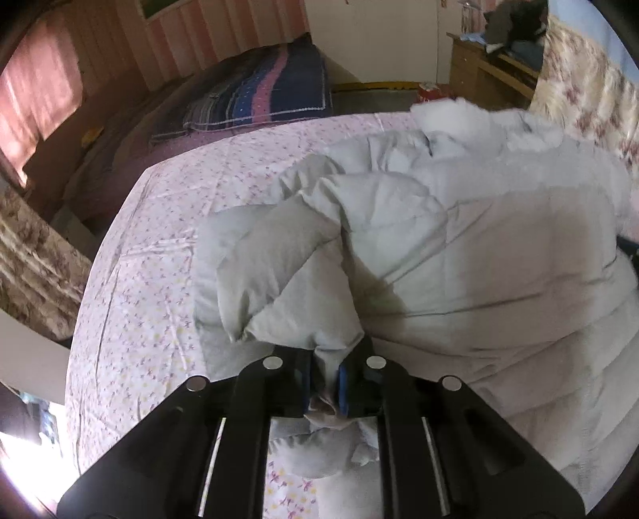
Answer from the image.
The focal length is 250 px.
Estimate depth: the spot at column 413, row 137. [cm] 17.4
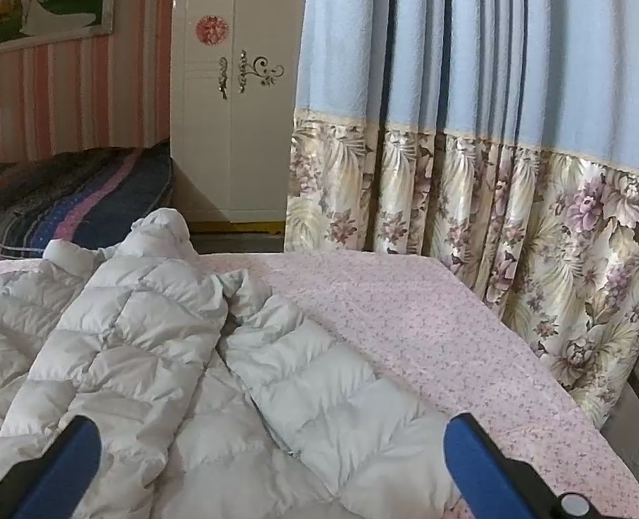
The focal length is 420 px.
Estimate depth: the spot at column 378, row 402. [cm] 29.5
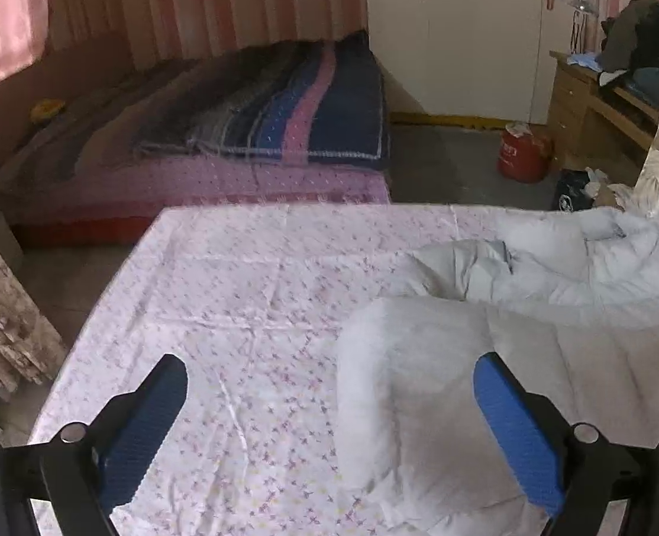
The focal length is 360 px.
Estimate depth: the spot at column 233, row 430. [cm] 24.3
